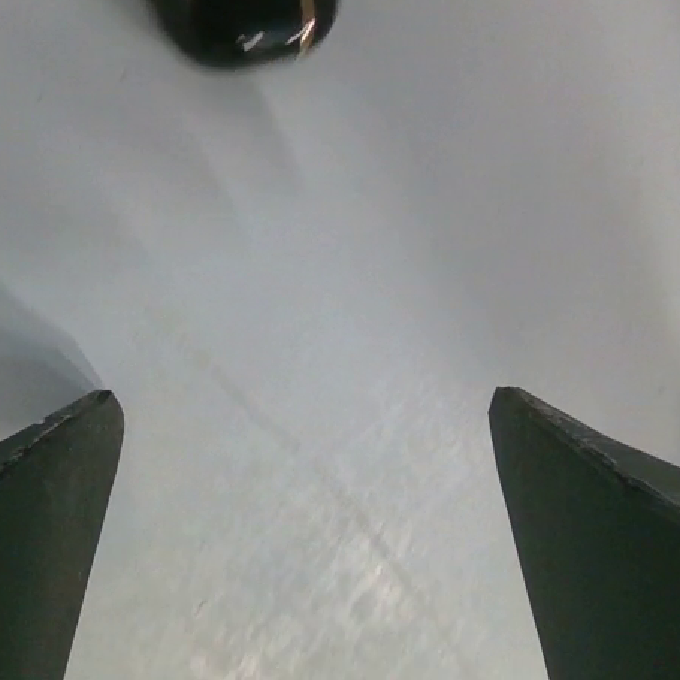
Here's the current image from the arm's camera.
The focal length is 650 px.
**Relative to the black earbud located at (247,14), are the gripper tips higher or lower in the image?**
lower

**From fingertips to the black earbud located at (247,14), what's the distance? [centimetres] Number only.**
8.5

